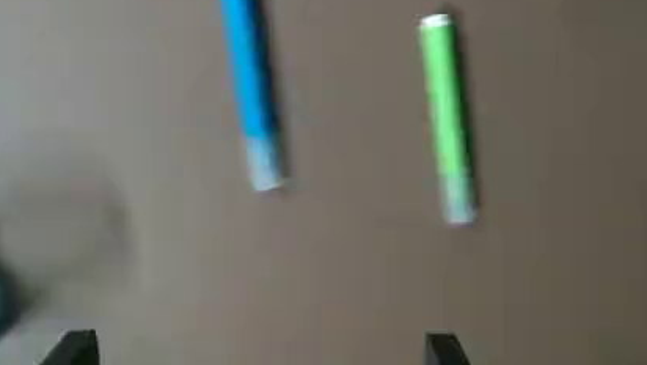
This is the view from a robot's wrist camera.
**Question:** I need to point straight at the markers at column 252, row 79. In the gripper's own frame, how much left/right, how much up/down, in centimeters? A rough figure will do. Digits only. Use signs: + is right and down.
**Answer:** -2, -6

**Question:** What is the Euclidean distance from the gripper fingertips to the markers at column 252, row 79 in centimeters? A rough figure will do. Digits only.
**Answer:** 23

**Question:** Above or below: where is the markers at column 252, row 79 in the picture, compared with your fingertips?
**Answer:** above

